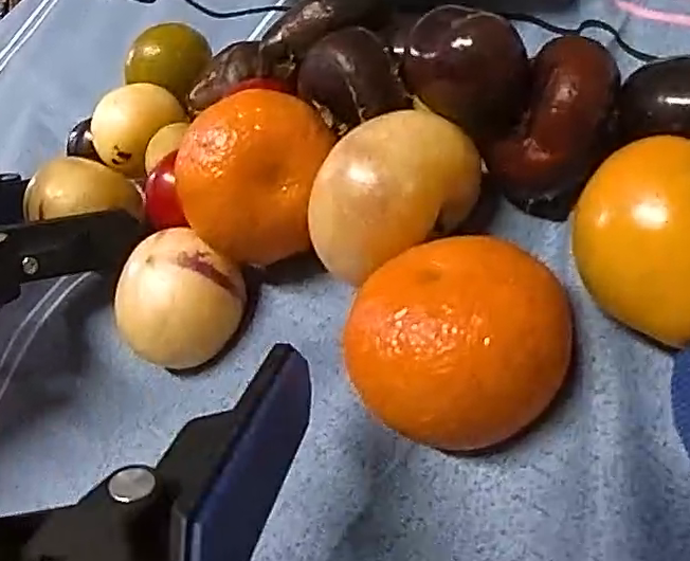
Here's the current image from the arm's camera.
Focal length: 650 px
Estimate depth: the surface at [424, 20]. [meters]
0.146 meters, roughly.

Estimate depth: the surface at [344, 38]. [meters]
0.172 meters, roughly.

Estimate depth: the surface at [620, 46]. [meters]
0.169 meters, roughly.

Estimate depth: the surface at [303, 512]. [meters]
0.140 meters, roughly.

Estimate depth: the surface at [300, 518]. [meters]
0.139 meters, roughly.

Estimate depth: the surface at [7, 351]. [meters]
0.233 meters, roughly.

